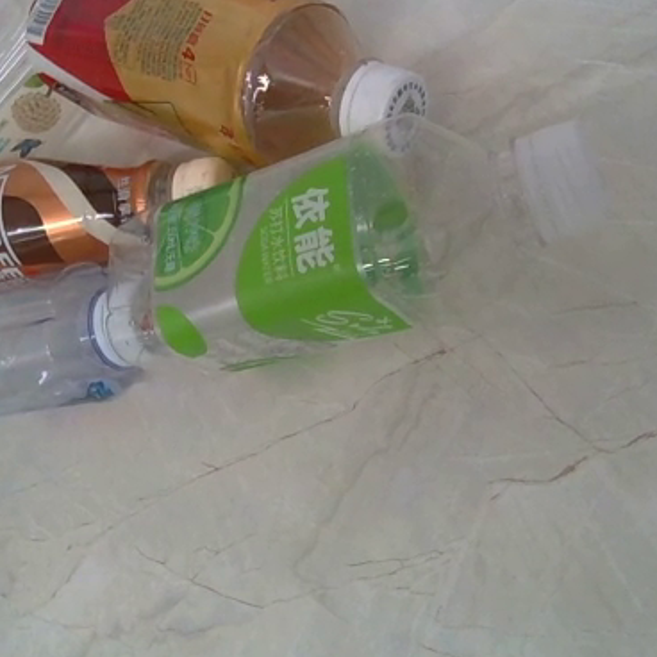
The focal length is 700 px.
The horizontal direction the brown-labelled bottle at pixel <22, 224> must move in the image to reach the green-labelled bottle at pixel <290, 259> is right.
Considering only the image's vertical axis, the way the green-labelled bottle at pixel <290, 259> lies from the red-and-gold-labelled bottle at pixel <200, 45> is down.
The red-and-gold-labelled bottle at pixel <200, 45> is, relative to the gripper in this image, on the left.
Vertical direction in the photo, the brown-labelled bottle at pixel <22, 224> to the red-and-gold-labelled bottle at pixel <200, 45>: up.
